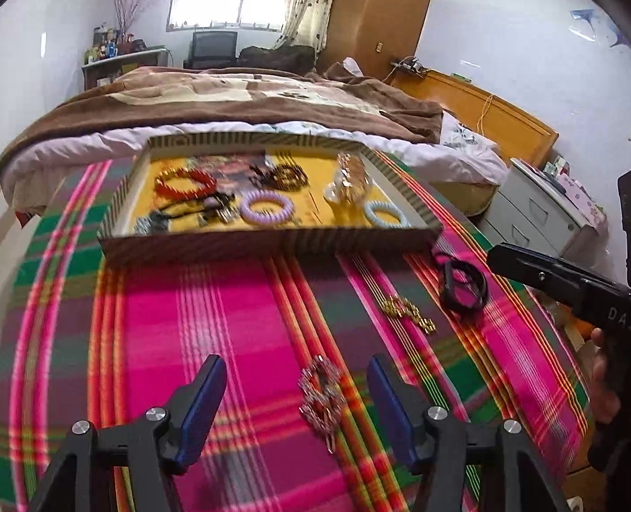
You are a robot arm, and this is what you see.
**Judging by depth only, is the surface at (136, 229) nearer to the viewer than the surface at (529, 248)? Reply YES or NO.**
YES

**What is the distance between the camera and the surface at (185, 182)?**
The distance between the lens and the surface at (185, 182) is 28.7 cm.

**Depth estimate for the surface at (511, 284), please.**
Along the camera's viewing axis, the surface at (511, 284) is 29.9 cm out.

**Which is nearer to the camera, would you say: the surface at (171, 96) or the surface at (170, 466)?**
Of the surface at (171, 96) and the surface at (170, 466), the one in front from the camera's view is the surface at (170, 466).

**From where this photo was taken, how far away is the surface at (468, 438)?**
Seen from the camera, the surface at (468, 438) lies at a depth of 6.2 cm.

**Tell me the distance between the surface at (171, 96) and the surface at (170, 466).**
Measured in 3D, the distance from the surface at (171, 96) to the surface at (170, 466) is 103.6 cm.

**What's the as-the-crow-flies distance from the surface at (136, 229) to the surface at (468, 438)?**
A straight line from the surface at (136, 229) to the surface at (468, 438) would be 27.8 cm long.

